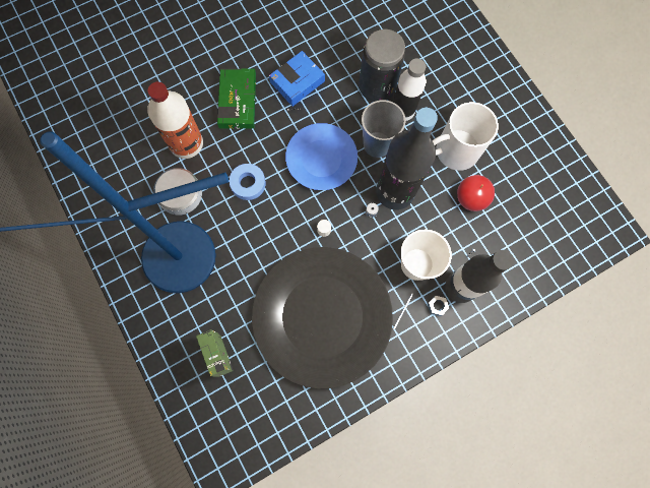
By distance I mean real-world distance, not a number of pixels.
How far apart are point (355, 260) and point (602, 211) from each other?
494 mm

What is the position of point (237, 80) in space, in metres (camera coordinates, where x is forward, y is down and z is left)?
(1.063, -0.327, 0.176)

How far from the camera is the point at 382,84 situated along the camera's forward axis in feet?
3.32

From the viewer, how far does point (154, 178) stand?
103.2 cm

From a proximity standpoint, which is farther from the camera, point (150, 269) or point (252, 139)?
point (252, 139)

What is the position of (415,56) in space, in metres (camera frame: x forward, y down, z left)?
(1.109, -0.392, -0.190)

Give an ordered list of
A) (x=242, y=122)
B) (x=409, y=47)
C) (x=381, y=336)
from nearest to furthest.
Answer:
1. (x=381, y=336)
2. (x=242, y=122)
3. (x=409, y=47)

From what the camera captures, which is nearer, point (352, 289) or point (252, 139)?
point (352, 289)

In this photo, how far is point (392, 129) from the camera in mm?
1025

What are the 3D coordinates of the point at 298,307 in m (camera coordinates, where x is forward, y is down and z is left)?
(0.970, 0.116, 0.049)

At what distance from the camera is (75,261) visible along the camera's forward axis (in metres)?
1.23

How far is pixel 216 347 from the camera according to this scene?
870mm

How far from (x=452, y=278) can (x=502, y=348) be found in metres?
0.96

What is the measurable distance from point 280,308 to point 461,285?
12.73 inches

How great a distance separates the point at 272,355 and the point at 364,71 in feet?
1.81

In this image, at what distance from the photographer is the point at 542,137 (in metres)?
1.07

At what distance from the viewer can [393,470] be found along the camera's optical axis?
167.4 cm

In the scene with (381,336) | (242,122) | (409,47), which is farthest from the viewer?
(409,47)

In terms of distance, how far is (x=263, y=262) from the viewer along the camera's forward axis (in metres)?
0.99

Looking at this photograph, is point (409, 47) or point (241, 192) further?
point (409, 47)

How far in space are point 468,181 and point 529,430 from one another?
3.592 ft

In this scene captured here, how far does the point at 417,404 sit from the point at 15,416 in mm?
1297

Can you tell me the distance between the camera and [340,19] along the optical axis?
1128mm
